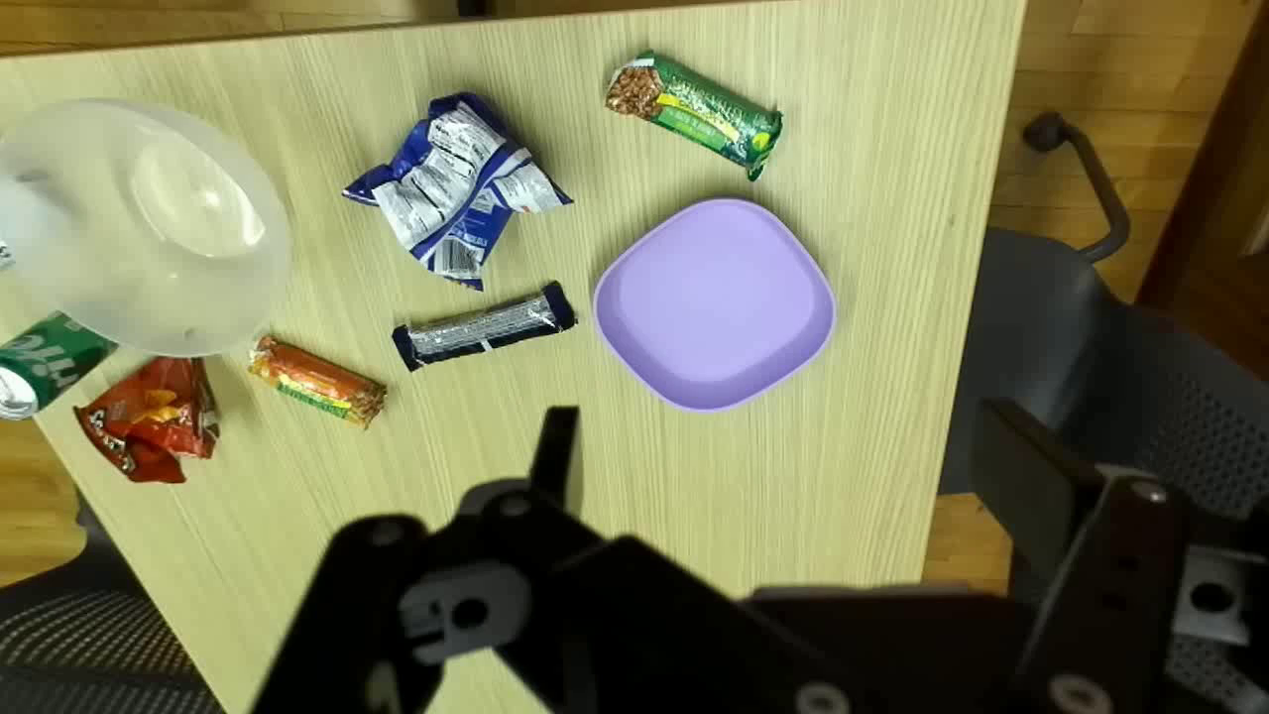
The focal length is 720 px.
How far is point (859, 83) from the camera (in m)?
0.539
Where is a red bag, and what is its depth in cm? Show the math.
Pixel: (157, 416)
Endpoints: (128, 375), (181, 456)
Span in the image = sqrt((181 - 128)**2 + (456 - 375)**2) = 97 px
Real span ~ 9.0 cm
Depth = focal length * real span / span in the image = 720 * 9.0 / 97 = 66.8 cm
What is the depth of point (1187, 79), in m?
1.216
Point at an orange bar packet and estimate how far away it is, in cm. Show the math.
Pixel: (317, 381)
Endpoints: (251, 353), (381, 409)
Span in the image = sqrt((381 - 251)**2 + (409 - 353)**2) = 142 px
Real span ~ 12.5 cm
Depth = focal length * real span / span in the image = 720 * 12.5 / 142 = 63.4 cm
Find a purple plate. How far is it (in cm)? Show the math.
Pixel: (717, 298)
Endpoints: (632, 371), (800, 242)
Span in the image = sqrt((800 - 632)**2 + (371 - 242)**2) = 212 px
Real span ~ 18.4 cm
Depth = focal length * real span / span in the image = 720 * 18.4 / 212 = 62.5 cm
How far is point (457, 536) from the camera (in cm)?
11.0
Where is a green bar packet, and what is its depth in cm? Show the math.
Pixel: (699, 111)
Endpoints: (615, 70), (773, 149)
Span in the image = sqrt((773 - 615)**2 + (149 - 70)**2) = 177 px
Real span ~ 13.0 cm
Depth = focal length * real span / span in the image = 720 * 13.0 / 177 = 52.9 cm
